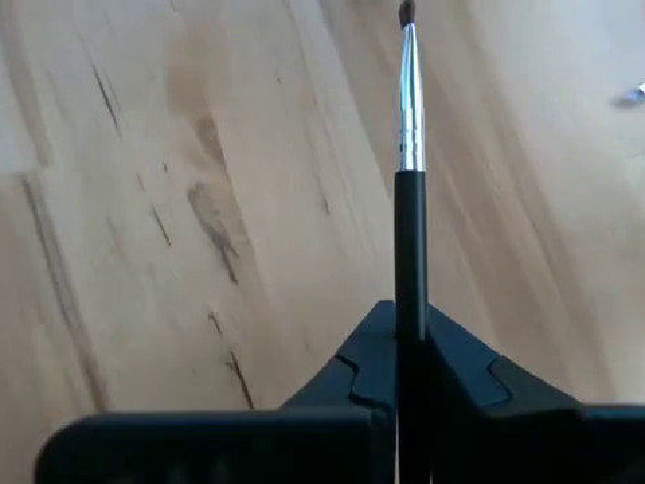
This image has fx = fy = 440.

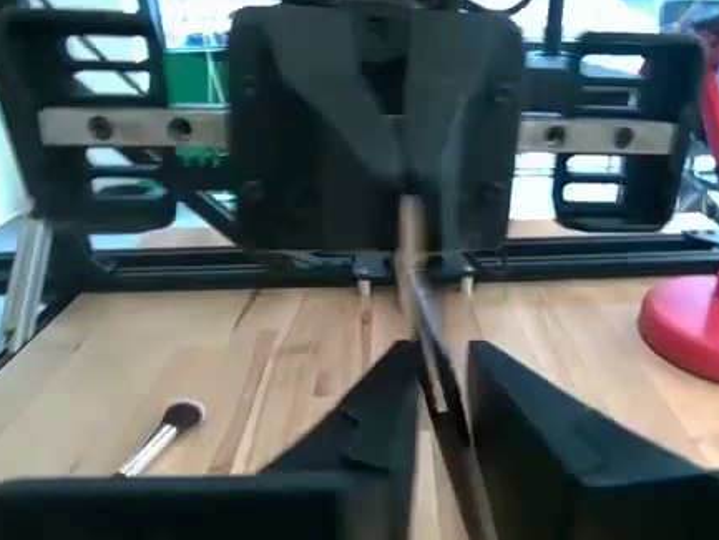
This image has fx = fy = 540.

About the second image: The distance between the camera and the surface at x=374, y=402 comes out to 76 millimetres.
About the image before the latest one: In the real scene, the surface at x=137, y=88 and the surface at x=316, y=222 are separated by 67 millimetres, point to point.
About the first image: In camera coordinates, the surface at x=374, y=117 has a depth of 141 millimetres.
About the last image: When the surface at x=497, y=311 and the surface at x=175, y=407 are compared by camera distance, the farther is the surface at x=497, y=311.
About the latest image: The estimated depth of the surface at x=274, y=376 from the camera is 446 millimetres.
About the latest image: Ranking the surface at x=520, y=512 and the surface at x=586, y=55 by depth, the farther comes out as the surface at x=586, y=55.
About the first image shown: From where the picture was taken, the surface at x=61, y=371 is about 118 millimetres away.
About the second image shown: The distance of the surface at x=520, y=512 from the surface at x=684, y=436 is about 355 millimetres.
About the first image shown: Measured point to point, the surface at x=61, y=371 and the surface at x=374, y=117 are 114 millimetres apart.
